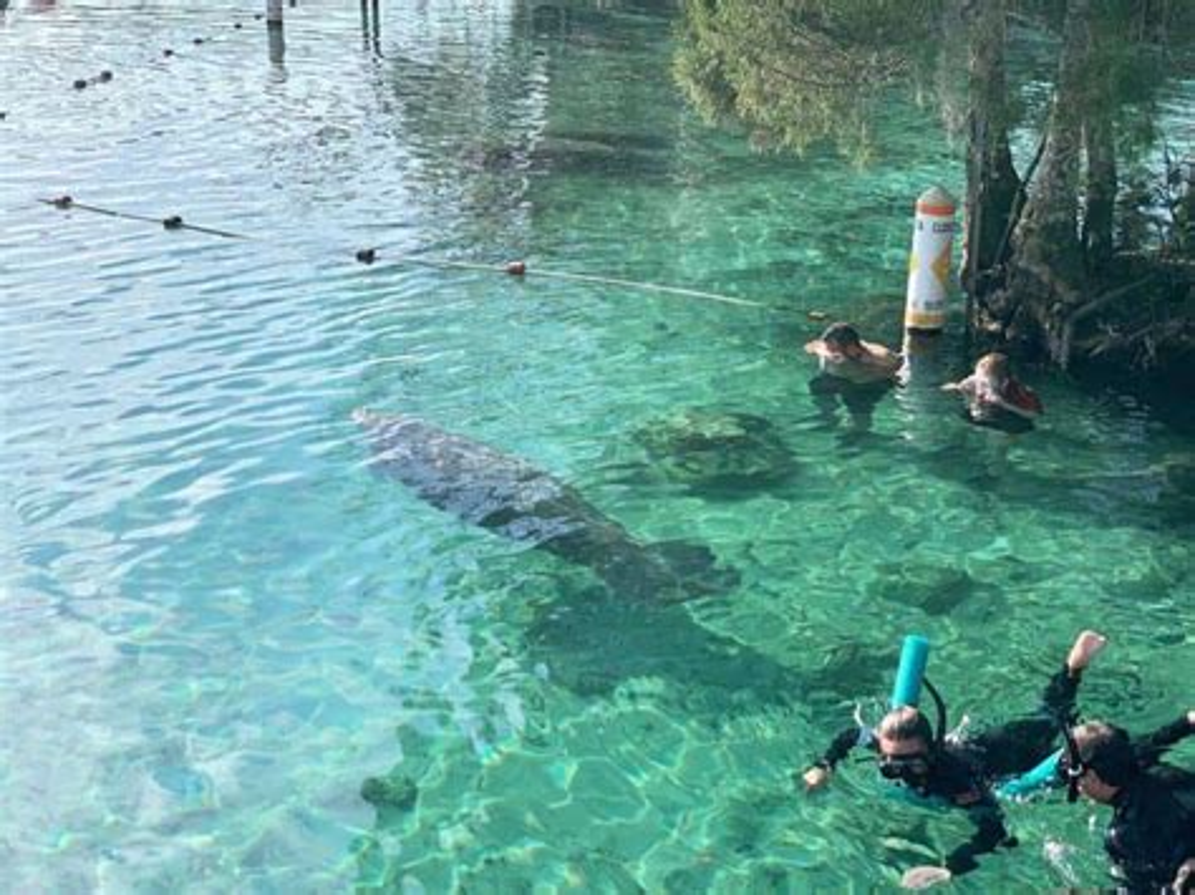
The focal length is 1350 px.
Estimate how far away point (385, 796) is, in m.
7.71
